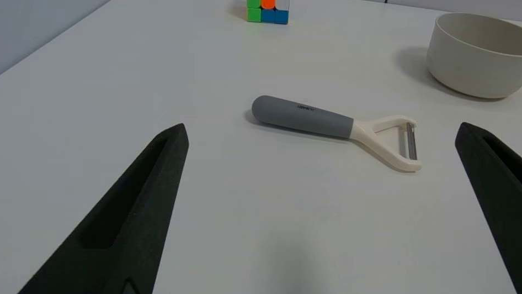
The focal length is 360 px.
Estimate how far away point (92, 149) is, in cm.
26.5
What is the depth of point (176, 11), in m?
0.482
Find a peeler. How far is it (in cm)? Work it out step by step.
Location: (283, 113)
Opposite edges: (263, 95), (415, 147)
Apparent size = sqrt((415 - 263)^2 + (147 - 95)^2) = 161 px
Actual size ≈ 13.7 cm
Distance = focal length * actual size / apparent size = 360 * 13.7 / 161 = 30.6 cm
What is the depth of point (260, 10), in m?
0.470
